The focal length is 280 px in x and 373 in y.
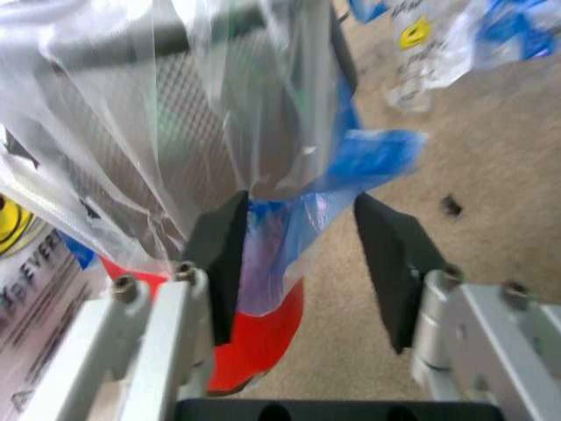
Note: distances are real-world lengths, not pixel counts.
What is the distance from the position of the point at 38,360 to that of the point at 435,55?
71.1 cm

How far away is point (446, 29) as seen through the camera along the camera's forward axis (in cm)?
54.0

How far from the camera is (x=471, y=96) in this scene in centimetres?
55.6

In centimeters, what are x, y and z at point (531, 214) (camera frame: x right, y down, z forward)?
(33.5, 0.2, 37.5)

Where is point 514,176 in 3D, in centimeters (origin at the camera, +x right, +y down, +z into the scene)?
(34.7, -4.0, 41.8)

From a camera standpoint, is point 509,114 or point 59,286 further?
point 509,114

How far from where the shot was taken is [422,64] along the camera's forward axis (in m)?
0.57

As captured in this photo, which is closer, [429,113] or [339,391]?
[339,391]

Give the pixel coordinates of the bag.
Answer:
(303,219)

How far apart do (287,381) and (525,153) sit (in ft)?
1.48

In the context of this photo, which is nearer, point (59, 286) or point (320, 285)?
point (59, 286)

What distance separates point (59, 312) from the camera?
344 millimetres

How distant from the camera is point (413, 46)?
62.3cm

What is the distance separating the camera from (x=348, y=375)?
1.313 feet

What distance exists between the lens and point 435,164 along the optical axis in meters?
0.52

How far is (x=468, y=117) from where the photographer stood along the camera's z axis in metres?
0.53

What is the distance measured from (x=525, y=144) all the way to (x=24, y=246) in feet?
2.28

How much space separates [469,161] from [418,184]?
0.08 meters
